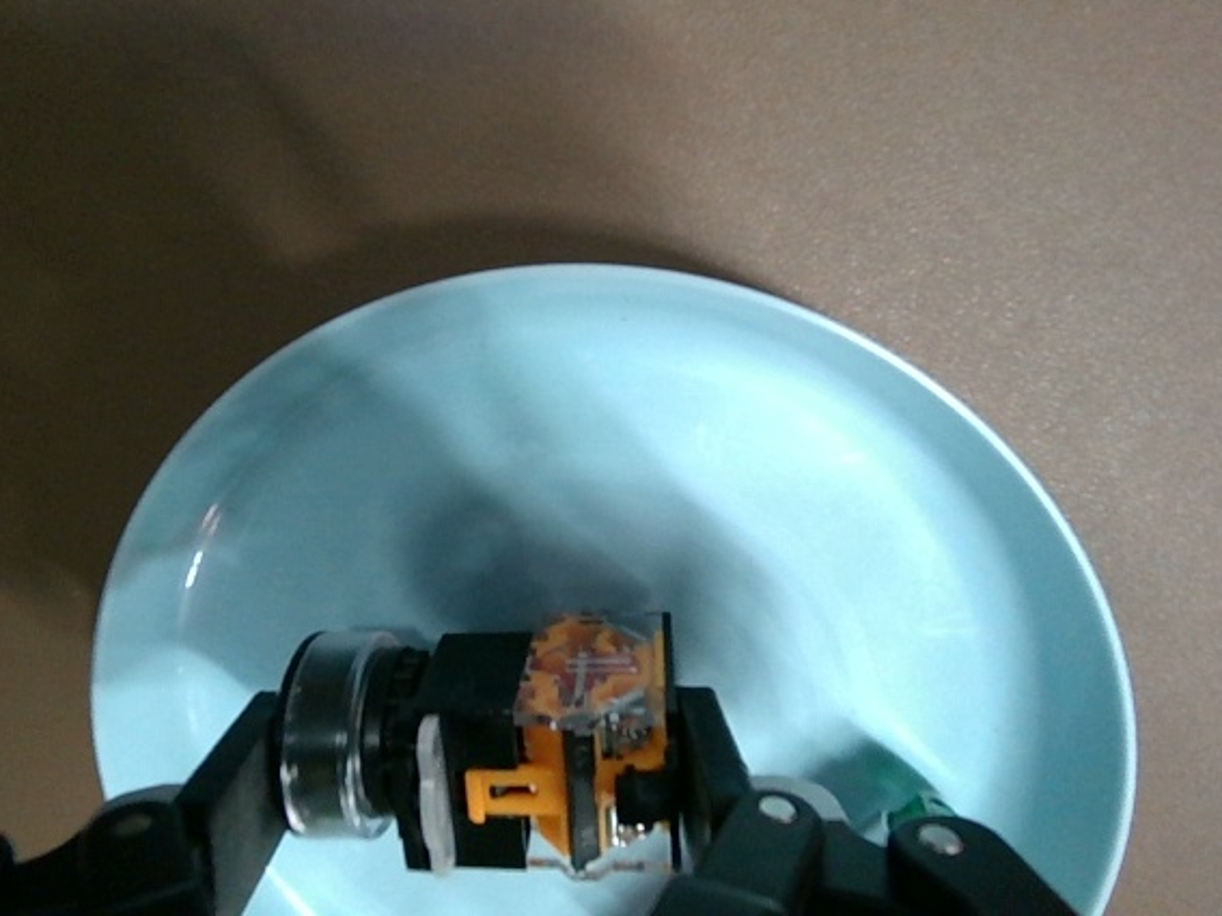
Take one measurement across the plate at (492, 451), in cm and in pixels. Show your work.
Actual size ≈ 16.5 cm
Edge pixels: (140, 503), (1111, 619)
Apparent size = √((1111 - 140)² + (619 - 503)²) = 978 px
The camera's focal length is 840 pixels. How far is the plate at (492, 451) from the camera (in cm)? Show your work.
Distance = focal length × actual size / apparent size = 840 × 16.5 / 978 = 14.2 cm
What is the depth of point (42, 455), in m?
0.169
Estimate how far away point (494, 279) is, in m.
0.136
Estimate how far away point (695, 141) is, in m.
0.139
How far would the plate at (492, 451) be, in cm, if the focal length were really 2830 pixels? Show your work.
Distance = focal length × actual size / apparent size = 2830 × 16.5 / 978 = 47.7 cm
